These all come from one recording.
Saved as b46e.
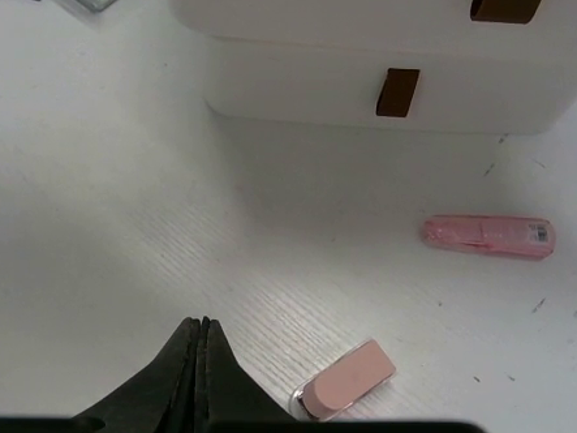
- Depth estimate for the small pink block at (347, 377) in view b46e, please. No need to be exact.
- ~11 inches
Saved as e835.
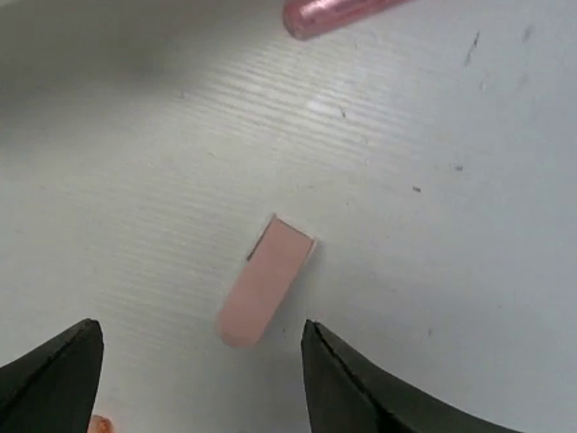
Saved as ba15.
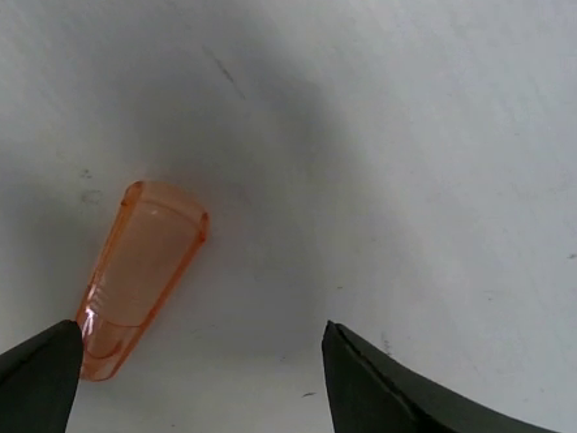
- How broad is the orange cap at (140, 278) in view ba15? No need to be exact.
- ~1 inch
